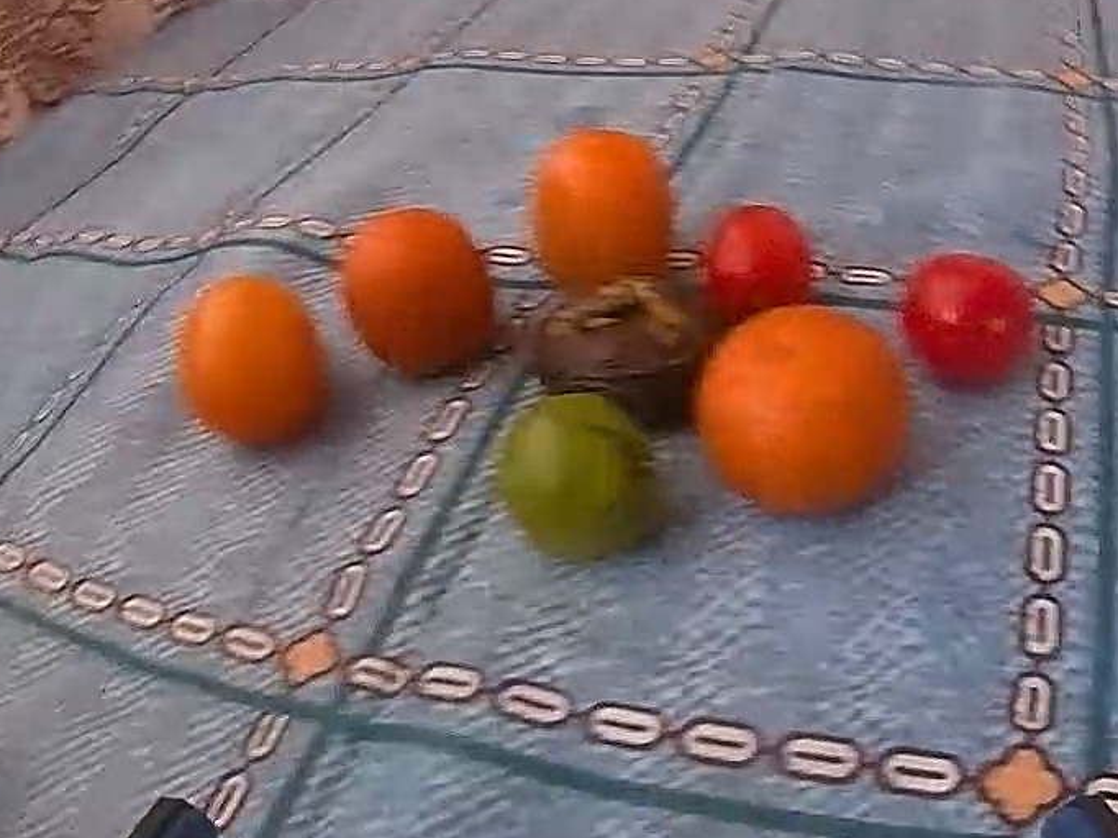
> After a 90-degree clockwise rotation of the image, is the small orange at (x=251, y=373) positioned below or above the green fruit at (x=579, y=484)?
above
> If a caption for this image read 'the green fruit at (x=579, y=484) is on the right, the small orange at (x=251, y=373) is on the left', would the caption contain an error?
no
